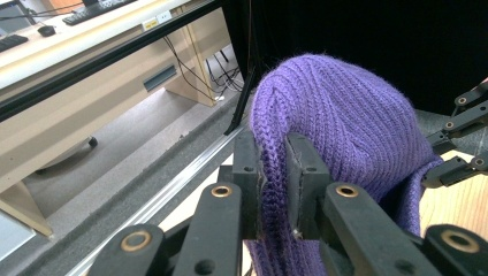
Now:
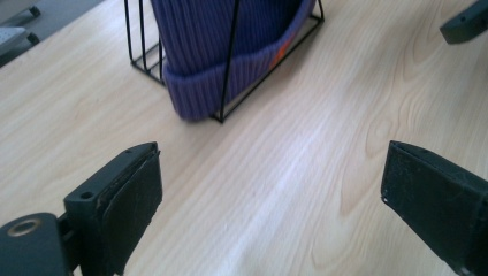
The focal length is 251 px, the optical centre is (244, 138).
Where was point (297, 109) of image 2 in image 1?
out of view
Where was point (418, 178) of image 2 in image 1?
on the gripper
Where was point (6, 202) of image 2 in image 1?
out of view
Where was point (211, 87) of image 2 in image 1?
out of view
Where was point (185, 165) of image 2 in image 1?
out of view
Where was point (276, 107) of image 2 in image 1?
out of view
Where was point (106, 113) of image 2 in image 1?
out of view
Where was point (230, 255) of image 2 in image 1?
out of view
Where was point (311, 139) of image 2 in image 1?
out of view
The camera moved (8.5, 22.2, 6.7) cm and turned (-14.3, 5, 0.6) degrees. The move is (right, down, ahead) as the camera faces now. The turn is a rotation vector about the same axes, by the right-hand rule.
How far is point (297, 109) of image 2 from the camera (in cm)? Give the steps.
Match in image 1: out of view, so can't triangulate
Depth by eye ~ 24.4 cm
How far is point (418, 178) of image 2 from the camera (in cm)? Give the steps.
Match in image 1: it moves with the camera, so can't triangulate
Depth by eye ~ 7.9 cm
